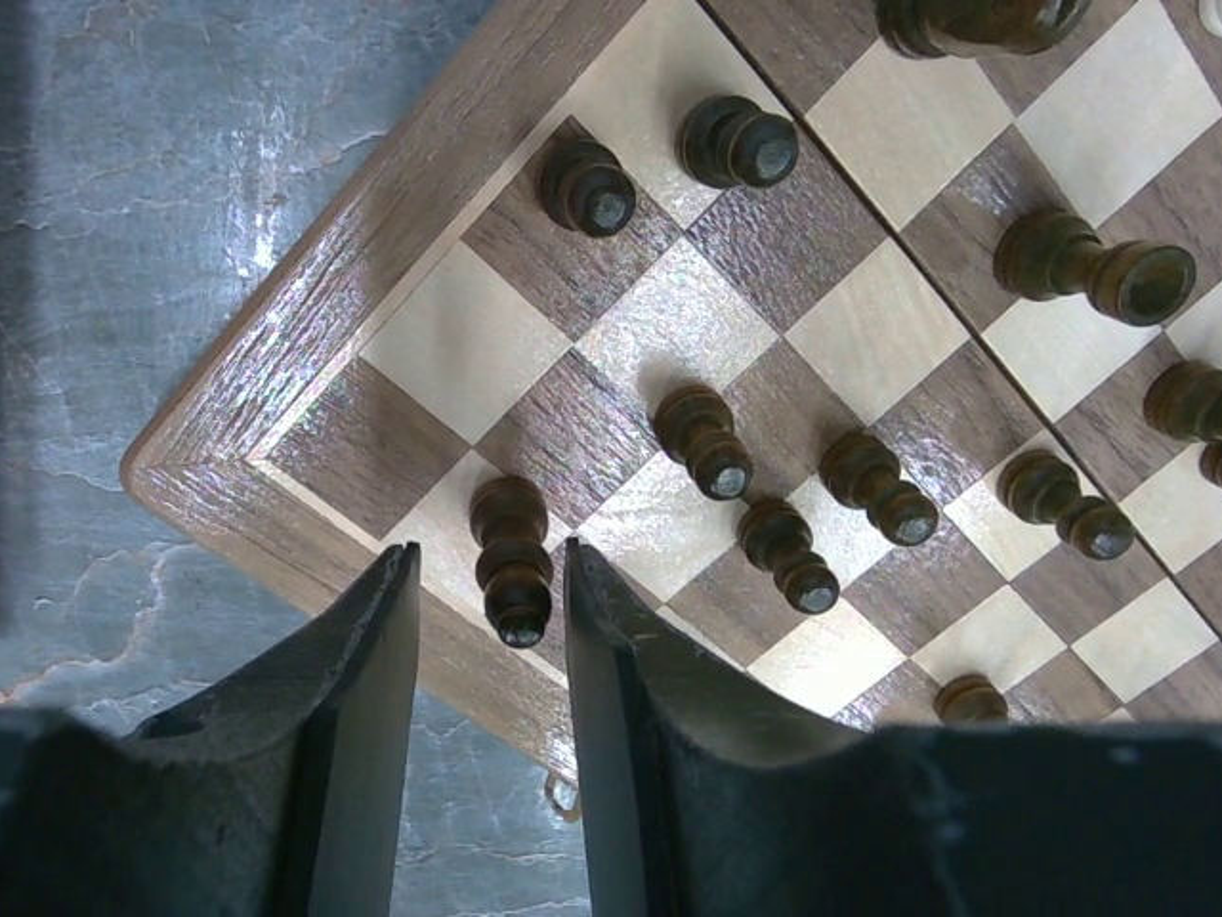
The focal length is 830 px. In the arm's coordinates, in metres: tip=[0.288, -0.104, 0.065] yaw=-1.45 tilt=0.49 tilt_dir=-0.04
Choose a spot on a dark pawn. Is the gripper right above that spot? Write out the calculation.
Dark pawn: at (1041, 491)
Where the gripper would land: (490, 563)
Gap right in the image: about 0.120 m
Gap up in the image: about 0.001 m
Image right, in the arm's axes = (cos(yaw), sin(yaw)) = (cos(-1.45), sin(-1.45)) = (0.121, -0.993)
Image up, in the arm's axes = (-sin(yaw), cos(yaw)) = (0.993, 0.121)
Move = gap right * image right + gap up * image up = 0.120 * (0.121, -0.993) + 0.001 * (0.993, 0.121) = (0.016, -0.119) m
Goal = tip + move = (0.288, -0.104) + (0.016, -0.119) = (0.304, -0.223) m
Length of the move = sqrt(0.016^2 + (-0.119)^2) = 0.120 m
Lined up (within 0.02 m)? 0.120 >= 0.02, so no
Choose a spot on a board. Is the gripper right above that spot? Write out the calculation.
Board: at (455, 348)
Where the gripper would land: (490, 563)
Gap right in the image: about -0.005 m
Gap up in the image: about 0.033 m
Image right, in the arm's axes = (cos(yaw), sin(yaw)) = (cos(-1.45), sin(-1.45)) = (0.121, -0.993)
Image up, in the arm's axes = (-sin(yaw), cos(yaw)) = (0.993, 0.121)
Move = gap right * image right + gap up * image up = -0.005 * (0.121, -0.993) + 0.033 * (0.993, 0.121) = (0.032, 0.009) m
Goal = tip + move = (0.288, -0.104) + (0.032, 0.009) = (0.320, -0.095) m
Length of the move = sqrt(0.032^2 + 0.009^2) = 0.033 m
Lined up (within 0.02 m)? 0.033 >= 0.02, so no
